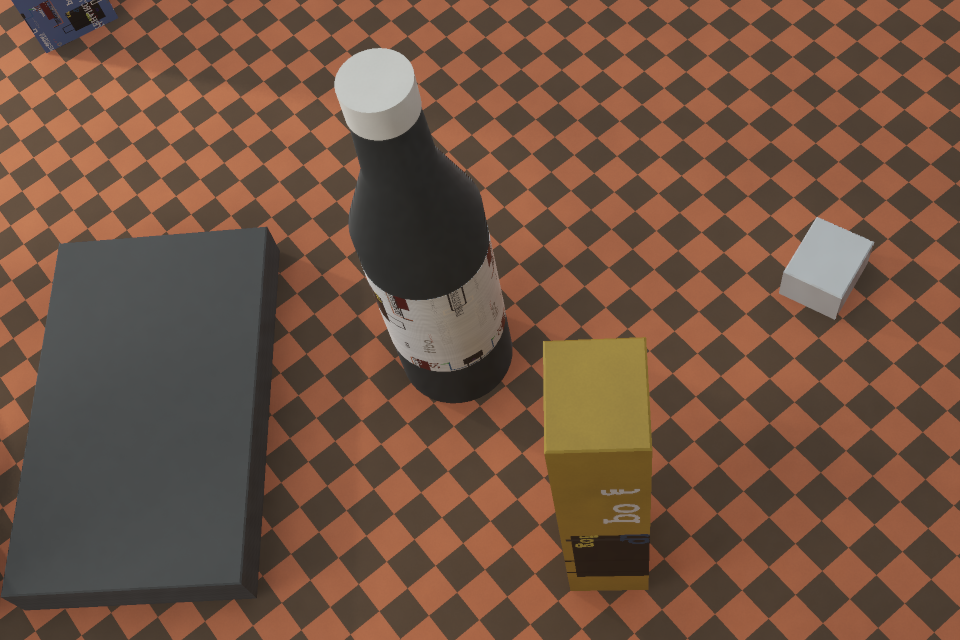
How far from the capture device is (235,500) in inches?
23.26

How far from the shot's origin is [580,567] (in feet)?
1.778

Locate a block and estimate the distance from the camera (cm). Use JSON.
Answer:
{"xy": [825, 267], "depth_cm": 61.6}

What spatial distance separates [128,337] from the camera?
0.641m

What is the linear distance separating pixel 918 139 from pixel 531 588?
0.334 m

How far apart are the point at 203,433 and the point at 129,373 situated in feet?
0.187

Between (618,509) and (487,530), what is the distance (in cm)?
14.2

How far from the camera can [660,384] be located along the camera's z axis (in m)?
0.623

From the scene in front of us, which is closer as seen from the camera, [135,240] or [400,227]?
[400,227]

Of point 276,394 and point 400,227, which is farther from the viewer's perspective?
point 276,394

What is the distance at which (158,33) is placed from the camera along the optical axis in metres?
0.778

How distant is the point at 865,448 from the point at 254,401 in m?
0.309

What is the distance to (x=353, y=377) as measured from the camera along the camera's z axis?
25.44 inches

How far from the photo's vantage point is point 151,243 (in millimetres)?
668

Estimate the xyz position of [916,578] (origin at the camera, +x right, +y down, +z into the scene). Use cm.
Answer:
(20.5, 12.1, 56.3)

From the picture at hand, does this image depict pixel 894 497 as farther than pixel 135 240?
No

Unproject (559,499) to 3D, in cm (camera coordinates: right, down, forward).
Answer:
(3.0, 6.9, 45.9)

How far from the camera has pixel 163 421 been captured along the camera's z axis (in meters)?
0.616
